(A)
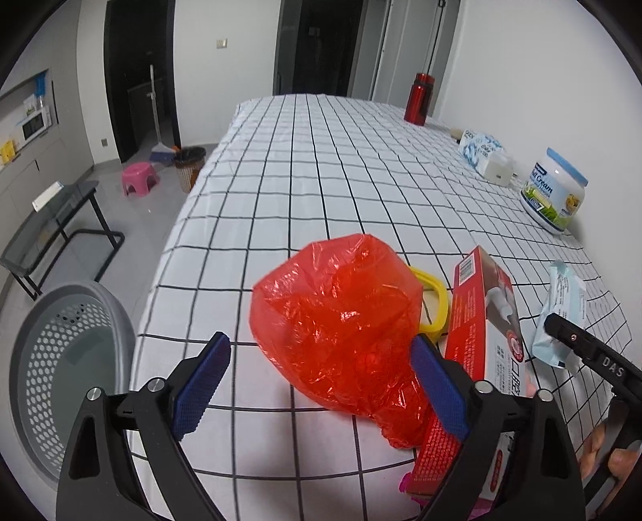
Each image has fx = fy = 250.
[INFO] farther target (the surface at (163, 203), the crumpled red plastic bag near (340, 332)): The surface at (163, 203)
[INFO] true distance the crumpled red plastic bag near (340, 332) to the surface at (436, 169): 43 cm
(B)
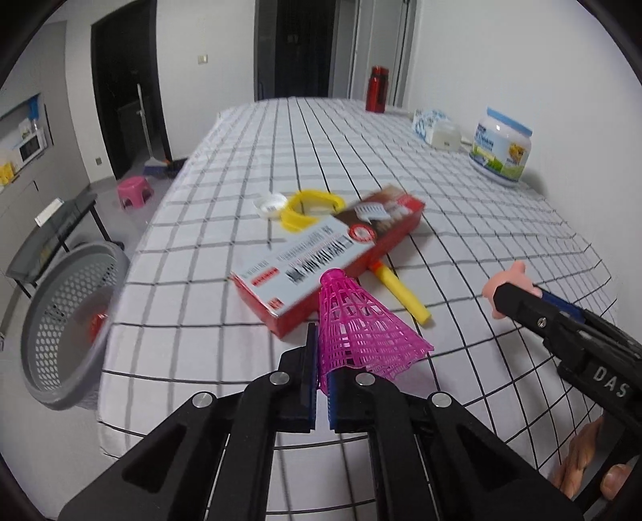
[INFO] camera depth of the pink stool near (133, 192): 145 cm
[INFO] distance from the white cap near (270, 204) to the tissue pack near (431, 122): 48 cm
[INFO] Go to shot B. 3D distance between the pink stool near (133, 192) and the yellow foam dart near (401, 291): 207 cm
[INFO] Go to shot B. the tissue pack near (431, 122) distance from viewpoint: 49 cm
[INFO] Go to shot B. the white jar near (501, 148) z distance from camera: 37 cm
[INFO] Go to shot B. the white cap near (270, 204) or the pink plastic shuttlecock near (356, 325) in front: The pink plastic shuttlecock
